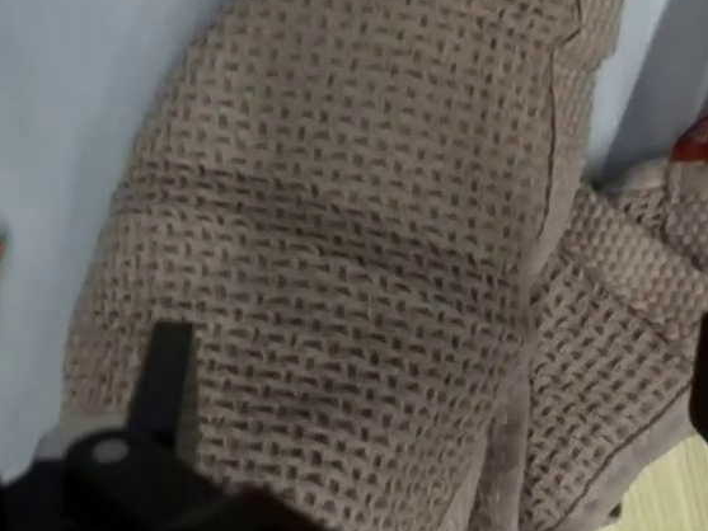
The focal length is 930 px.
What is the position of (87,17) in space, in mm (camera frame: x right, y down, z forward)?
(-62, -58, 211)

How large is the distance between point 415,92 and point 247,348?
6.6 cm

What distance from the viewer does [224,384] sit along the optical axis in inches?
7.69

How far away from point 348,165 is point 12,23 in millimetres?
86

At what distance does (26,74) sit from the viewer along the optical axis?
21.3 cm

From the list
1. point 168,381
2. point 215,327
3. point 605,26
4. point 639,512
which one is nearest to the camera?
point 168,381

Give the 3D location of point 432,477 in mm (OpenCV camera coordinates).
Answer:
(17, 47, 211)

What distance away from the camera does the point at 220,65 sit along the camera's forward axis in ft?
0.64

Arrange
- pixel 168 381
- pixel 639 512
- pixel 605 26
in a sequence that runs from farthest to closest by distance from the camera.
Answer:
pixel 639 512 > pixel 605 26 > pixel 168 381

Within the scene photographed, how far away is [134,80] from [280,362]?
78 millimetres

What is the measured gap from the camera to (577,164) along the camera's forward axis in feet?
0.75

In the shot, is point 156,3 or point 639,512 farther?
point 639,512

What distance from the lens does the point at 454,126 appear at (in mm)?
202

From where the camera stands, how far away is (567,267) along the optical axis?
239mm

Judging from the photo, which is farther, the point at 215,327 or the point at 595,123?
the point at 595,123

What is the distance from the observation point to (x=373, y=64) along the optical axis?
0.20m

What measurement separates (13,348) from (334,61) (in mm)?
115

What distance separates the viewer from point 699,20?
22.9 cm

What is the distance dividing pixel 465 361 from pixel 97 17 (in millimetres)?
116

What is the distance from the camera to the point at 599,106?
0.24 metres

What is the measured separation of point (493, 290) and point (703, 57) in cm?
7.9

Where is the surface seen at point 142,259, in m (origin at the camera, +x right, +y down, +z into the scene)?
(-0.046, -0.001, 0.200)

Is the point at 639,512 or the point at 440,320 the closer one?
the point at 440,320
